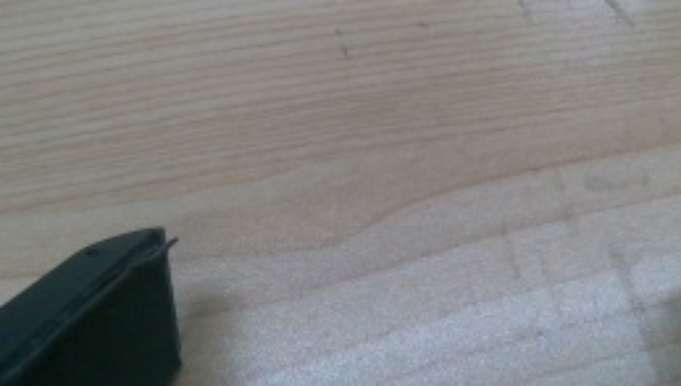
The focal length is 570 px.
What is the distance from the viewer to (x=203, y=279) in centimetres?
10.8

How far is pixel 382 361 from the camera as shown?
9.9 cm

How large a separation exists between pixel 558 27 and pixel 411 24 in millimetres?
34

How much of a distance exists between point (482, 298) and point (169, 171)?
0.07 m

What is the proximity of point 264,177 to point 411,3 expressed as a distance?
2.21 inches

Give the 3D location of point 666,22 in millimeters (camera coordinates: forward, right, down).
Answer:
(128, 76, -40)

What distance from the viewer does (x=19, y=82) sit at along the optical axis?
133mm

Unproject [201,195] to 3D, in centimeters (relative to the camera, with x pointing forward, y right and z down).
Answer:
(11.7, -2.7, 0.1)

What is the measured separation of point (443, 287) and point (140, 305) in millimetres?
52

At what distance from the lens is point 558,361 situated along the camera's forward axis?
0.314ft

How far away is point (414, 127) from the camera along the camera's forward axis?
12.0 cm

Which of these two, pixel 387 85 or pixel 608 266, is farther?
pixel 387 85

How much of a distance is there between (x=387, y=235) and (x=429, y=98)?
0.03 meters

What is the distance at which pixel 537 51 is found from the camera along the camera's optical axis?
0.13 m

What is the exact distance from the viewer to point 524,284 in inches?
4.04

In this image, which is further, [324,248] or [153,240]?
[324,248]

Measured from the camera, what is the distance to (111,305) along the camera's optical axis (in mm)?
71

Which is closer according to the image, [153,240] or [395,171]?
[153,240]

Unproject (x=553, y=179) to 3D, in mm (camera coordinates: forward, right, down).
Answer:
(112, 43, -3)

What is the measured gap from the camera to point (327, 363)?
9.9 centimetres

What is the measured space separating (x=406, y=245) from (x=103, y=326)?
5.6 cm
